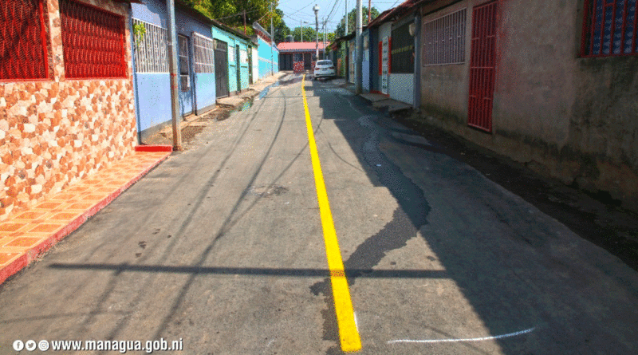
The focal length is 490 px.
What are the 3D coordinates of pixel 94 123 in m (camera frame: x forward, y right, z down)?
(8.05, -3.72, -0.90)

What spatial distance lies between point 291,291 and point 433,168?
198 inches

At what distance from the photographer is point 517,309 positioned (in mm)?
3637

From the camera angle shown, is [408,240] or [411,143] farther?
[411,143]

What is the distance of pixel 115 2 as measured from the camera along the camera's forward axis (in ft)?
30.7

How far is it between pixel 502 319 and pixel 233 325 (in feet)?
6.32

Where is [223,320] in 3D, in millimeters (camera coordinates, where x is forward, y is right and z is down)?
(3533, -692, 1036)

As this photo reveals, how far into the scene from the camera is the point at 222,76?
23172 millimetres

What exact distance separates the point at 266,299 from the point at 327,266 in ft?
2.62

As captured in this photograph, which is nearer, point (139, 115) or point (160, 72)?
point (139, 115)

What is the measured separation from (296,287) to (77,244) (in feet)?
8.48

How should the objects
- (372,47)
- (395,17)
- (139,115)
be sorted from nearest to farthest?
(139,115), (395,17), (372,47)

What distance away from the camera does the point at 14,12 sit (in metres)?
5.96

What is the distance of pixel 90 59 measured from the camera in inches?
323

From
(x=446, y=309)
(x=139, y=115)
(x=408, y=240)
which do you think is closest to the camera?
(x=446, y=309)

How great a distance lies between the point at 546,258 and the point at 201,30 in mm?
16735

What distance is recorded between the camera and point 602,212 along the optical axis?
19.2 ft

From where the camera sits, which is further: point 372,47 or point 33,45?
point 372,47

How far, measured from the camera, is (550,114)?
24.7ft

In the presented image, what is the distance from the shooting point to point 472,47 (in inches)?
445

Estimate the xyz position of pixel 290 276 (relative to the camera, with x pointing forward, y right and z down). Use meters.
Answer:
(4.22, -0.25, 0.86)

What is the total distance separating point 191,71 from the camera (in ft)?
54.2

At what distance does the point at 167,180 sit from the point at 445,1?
9385 millimetres
